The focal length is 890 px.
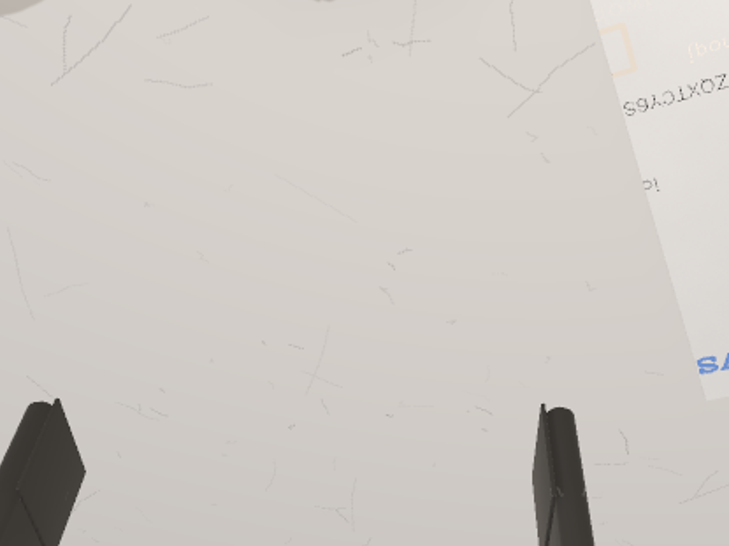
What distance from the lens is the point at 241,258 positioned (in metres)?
0.303

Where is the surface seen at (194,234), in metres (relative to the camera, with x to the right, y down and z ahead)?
(-0.056, -0.013, 0.298)

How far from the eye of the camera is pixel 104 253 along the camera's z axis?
308 millimetres

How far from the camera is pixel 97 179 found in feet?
0.944

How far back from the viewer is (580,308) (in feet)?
0.988

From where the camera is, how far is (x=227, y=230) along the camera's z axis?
296 mm

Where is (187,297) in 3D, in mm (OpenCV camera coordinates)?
(-62, 8, 317)

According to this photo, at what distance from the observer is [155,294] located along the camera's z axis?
0.318 meters

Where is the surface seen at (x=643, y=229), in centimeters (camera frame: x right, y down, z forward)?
(8.8, -1.4, 27.7)

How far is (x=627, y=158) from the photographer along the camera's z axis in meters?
0.261

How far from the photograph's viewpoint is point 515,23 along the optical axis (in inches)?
9.33

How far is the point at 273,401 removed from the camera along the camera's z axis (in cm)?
34.8
